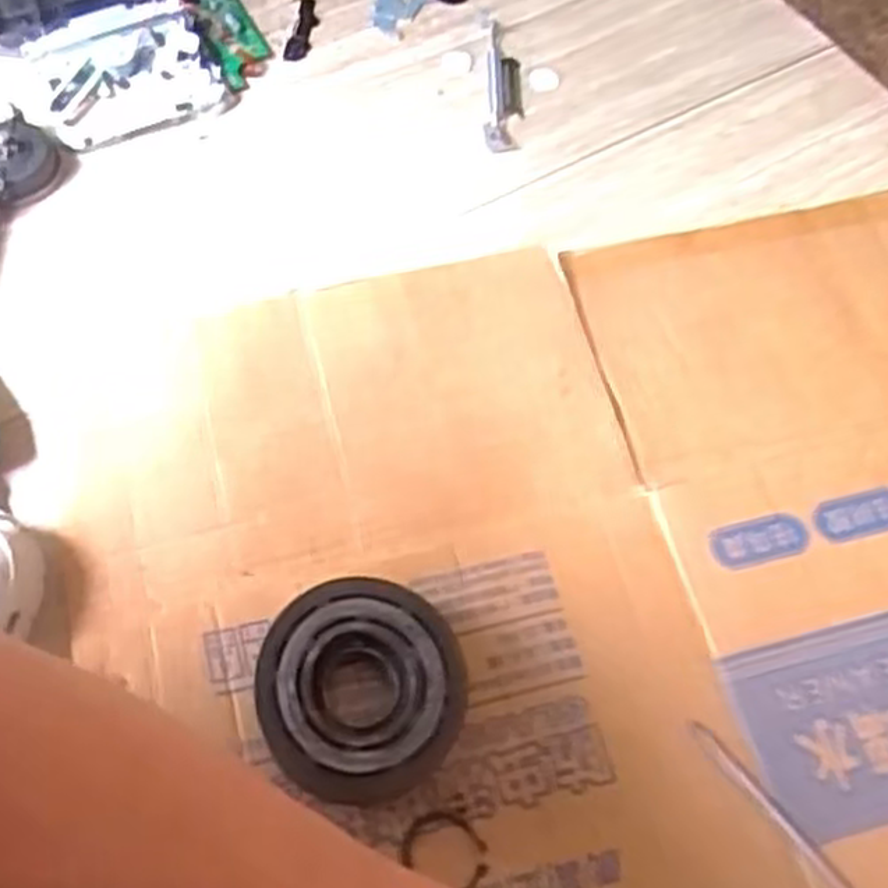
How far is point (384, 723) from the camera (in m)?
0.492
